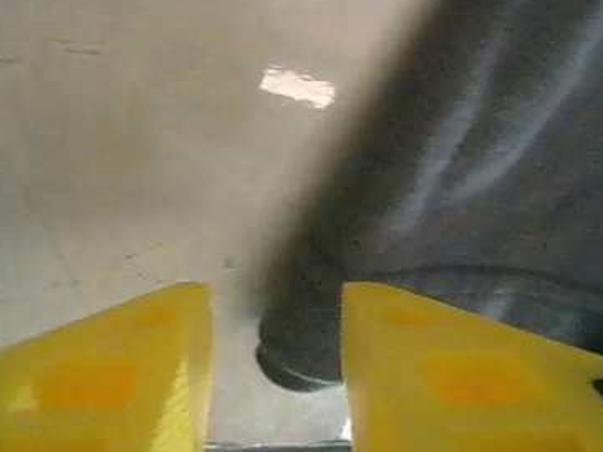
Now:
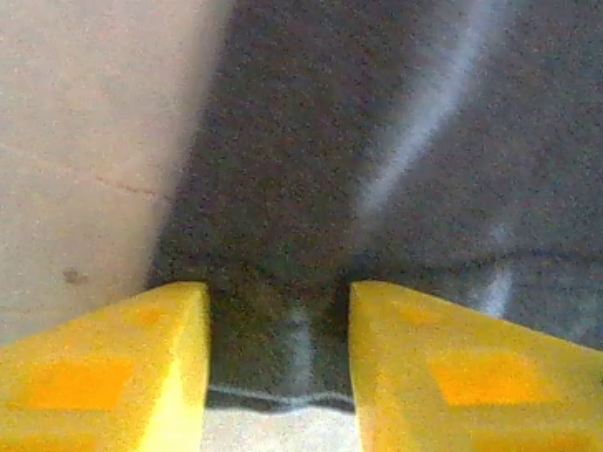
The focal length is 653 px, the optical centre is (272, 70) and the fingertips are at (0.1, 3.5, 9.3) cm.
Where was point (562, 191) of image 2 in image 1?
[564, 230]
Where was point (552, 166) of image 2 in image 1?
[563, 211]
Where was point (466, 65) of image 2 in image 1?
[534, 134]
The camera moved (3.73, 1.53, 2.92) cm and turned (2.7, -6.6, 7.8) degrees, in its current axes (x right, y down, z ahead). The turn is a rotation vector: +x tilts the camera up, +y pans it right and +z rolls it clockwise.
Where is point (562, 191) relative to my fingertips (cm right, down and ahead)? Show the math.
In image 1: (564, 230)
Lens distortion: small
Without the rotation = (564, 230) rotated by (-2.7, 6.6, -7.8) degrees = (687, 224)
Disparity in x = 687 - 562 = 125 px
Pixels from centre = 687 - 272 = 415 px
Depth = (focal length × move right - pixels from centre × move ahead) / disparity = (653 × 3.73 - 415 × 2.92) / 125 = (2435.69 - 1211.8) / 125 = 1223.89 / 125 = 9.8 cm
Right of the camera = (x - centre x) × depth / focal length = (562 - 272) × 9.8 / 653 = 4.4 cm
Down from the camera = (y - centre y) × depth / focal length = (191 - 70) × 9.8 / 653 = 1.8 cm
From the fingertips = (right, down, depth) - fingertips = (4.4, 1.8, 9.8) - (0.1, 3.5, 9.3) = (4.3, -1.7, 0.5) cm
Would the fingertips close on that exact spot? maybe
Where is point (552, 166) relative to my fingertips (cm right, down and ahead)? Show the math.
In image 1: (563, 211)
Lens distortion: small
Without the rotation = (563, 211) rotated by (-2.7, 6.6, -7.8) degrees = (682, 204)
Disparity in x = 682 - 552 = 130 px
Pixels from centre = 682 - 272 = 410 px
Depth = (focal length × move right - pixels from centre × move ahead) / disparity = (653 × 3.73 - 410 × 2.92) / 130 = (2435.69 - 1197.2) / 130 = 1238.49 / 130 = 9.5 cm
Right of the camera = (x - centre x) × depth / focal length = (552 - 272) × 9.5 / 653 = 4.1 cm
Down from the camera = (y - centre y) × depth / focal length = (166 - 70) × 9.5 / 653 = 1.4 cm
From the fingertips = (right, down, depth) - fingertips = (4.1, 1.4, 9.5) - (0.1, 3.5, 9.3) = (4.0, -2.1, 0.2) cm
Would the fingertips close on that exact spot? maybe
